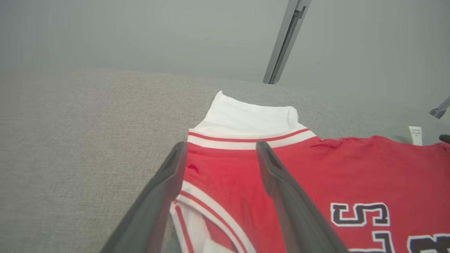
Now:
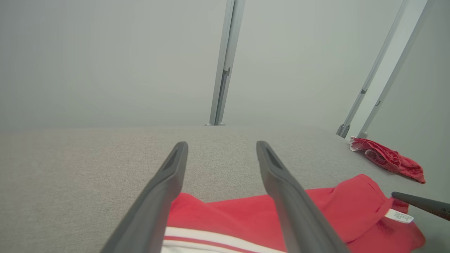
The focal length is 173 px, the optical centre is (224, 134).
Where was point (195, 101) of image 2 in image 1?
[250, 51]
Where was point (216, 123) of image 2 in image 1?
[271, 81]
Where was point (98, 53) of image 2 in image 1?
out of view
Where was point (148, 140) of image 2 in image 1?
[189, 92]
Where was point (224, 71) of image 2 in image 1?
[296, 11]
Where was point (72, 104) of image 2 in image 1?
[115, 42]
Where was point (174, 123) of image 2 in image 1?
[221, 76]
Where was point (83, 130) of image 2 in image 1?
[115, 69]
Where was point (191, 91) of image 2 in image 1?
[248, 37]
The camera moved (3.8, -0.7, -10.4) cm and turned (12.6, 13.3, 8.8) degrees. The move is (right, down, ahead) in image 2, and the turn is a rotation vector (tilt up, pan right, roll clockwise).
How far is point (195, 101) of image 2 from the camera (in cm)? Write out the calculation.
Match in image 1: (250, 51)
Lens distortion: small
Corrected for the turn = (250, 51) rotated by (-12.6, -13.3, -8.8) degrees = (200, 94)
Parallax in y = 94 - 101 = -7 px, too small to triangulate
Depth by eye ≈ 73.2 cm
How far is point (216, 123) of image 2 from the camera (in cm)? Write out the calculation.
Match in image 1: (271, 81)
Lens distortion: small
Corrected for the turn = (271, 81) rotated by (-12.6, -13.3, -8.8) degrees = (223, 118)
Parallax in x = 223 - 216 = 7 px, too small to triangulate
Depth by eye ≈ 83.6 cm
